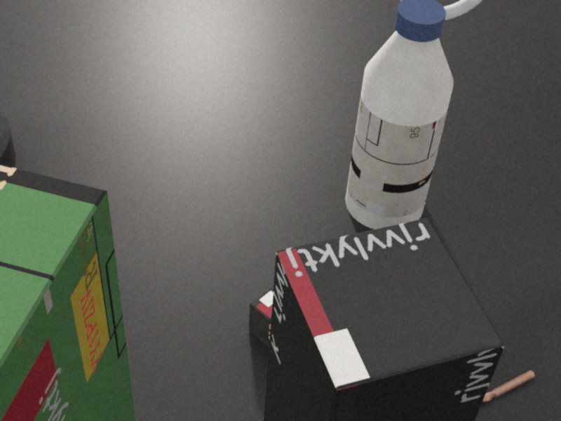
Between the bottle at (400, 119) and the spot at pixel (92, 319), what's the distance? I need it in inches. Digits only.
14.0
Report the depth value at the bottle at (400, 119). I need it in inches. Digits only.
22.8
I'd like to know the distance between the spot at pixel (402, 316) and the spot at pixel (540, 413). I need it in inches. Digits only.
10.0
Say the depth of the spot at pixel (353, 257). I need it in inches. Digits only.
14.5
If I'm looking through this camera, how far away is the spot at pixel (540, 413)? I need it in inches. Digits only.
21.9
